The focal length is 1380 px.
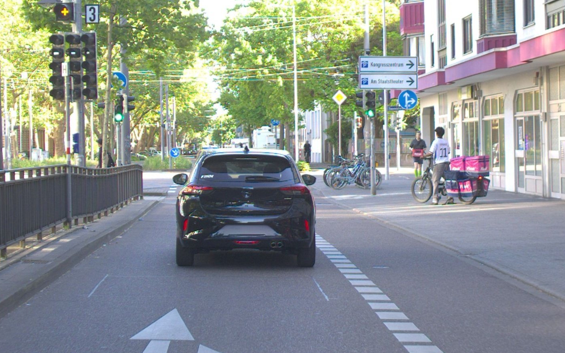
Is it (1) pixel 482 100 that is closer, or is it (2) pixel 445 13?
(1) pixel 482 100

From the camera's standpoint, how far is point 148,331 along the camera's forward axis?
36.4 ft

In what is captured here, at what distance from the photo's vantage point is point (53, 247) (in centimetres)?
1710

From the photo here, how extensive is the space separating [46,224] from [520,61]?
2014cm

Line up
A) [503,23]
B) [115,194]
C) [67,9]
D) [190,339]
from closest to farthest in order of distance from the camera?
1. [190,339]
2. [115,194]
3. [67,9]
4. [503,23]

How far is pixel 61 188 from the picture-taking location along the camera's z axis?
1906cm

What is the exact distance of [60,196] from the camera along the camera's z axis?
19030 millimetres

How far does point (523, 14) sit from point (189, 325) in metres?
31.4

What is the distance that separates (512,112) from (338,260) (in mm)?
24755

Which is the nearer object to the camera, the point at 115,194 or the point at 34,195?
the point at 34,195

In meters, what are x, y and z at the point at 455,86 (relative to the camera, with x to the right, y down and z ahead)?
(6.05, -3.12, 48.25)

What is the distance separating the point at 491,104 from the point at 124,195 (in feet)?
60.6

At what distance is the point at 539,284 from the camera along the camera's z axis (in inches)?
596

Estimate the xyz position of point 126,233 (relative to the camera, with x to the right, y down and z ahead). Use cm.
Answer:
(-250, 92, 2206)

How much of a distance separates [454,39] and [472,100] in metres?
4.95

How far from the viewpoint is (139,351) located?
9.98 meters

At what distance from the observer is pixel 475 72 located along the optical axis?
133ft

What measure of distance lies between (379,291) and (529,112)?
26076 mm

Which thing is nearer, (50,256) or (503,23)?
(50,256)

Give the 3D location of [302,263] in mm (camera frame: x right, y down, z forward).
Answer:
(256, 1089, 17300)

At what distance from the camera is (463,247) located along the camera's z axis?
20182 mm

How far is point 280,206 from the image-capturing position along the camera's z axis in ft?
51.9

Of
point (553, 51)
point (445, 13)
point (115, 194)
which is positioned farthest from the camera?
point (445, 13)
